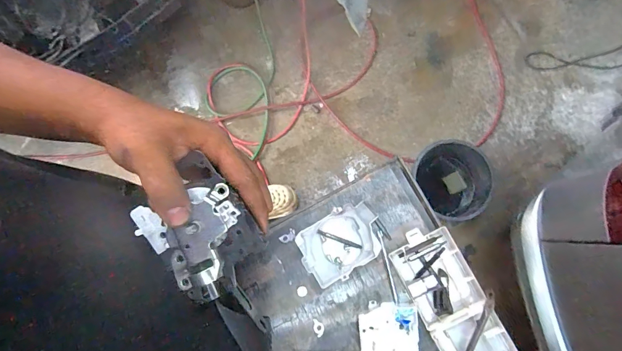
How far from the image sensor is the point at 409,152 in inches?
54.98

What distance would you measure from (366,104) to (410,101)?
0.179 metres

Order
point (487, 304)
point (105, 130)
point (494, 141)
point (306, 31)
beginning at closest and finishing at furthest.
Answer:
point (105, 130), point (487, 304), point (494, 141), point (306, 31)

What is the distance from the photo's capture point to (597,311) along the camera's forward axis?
0.907 meters

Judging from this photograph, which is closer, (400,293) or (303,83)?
(400,293)

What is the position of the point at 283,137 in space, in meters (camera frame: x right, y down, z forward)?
(-0.108, -0.149, 1.426)

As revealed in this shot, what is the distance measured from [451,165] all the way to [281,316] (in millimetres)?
946

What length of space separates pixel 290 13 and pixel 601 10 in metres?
1.220

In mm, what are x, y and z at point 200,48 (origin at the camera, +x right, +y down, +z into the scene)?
(-451, -516, 1480)

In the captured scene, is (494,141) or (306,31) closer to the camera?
(494,141)

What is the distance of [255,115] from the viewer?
1.443 m

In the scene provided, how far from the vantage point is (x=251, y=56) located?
4.839 ft

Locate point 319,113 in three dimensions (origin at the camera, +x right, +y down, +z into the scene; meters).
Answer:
(0.033, -0.244, 1.431)

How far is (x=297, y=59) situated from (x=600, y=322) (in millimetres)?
1296

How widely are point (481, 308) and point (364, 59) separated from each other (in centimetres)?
121.8

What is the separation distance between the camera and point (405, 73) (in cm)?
144.2

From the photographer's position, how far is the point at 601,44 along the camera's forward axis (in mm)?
1403

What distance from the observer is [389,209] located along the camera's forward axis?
1.686ft

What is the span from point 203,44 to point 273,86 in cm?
33.8

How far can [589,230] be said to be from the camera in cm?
85.4

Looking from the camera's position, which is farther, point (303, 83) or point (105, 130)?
point (303, 83)

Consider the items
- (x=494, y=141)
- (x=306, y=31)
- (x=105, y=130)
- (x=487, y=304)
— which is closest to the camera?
(x=105, y=130)

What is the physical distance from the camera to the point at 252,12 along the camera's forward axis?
4.984 feet
